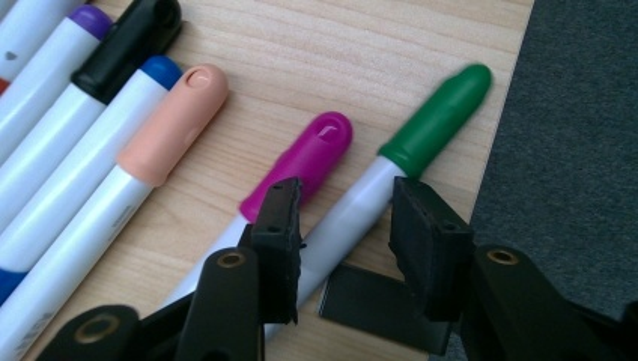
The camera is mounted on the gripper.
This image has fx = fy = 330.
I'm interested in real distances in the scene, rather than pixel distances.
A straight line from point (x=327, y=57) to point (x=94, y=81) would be 8.5 cm long.
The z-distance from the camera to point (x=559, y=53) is 78.7 cm.
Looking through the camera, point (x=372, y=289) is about 11.4 cm away.
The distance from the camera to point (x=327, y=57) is 12.8 cm.
